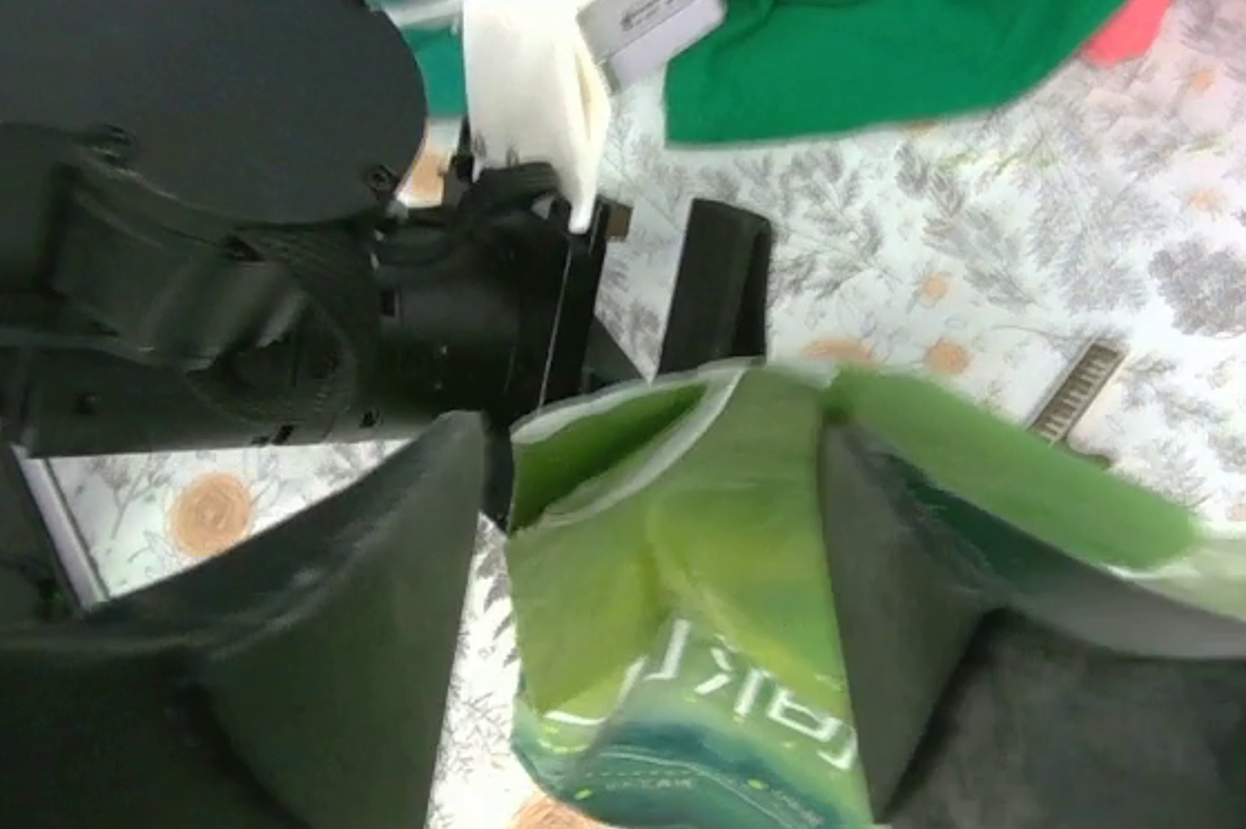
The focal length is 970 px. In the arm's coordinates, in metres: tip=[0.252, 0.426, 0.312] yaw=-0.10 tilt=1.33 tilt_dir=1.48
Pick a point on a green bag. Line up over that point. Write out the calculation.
Green bag: at (680, 714)
Where the gripper would land: (693, 665)
Gap right in the image ≈ -0.001 m
Gap up in the image ≈ -0.030 m
Image right, in the arm's axes = (cos(yaw), sin(yaw)) = (cos(-0.10), sin(-0.10)) = (0.995, -0.100)
Image up, in the arm's axes = (-sin(yaw), cos(yaw)) = (0.100, 0.995)
Move = gap right × image right + gap up × image up = -0.001 × (0.995, -0.100) + (-0.030) × (0.100, 0.995) = (-0.004, -0.030) m
Goal = tip + move = (0.252, 0.426) + (-0.004, -0.030) = (0.248, 0.396) m
Distance to move = √((-0.004)² + (-0.030)²) = 0.030 m
Already lined up (within 0.02 m)? 0.030 ≥ 0.02, so no
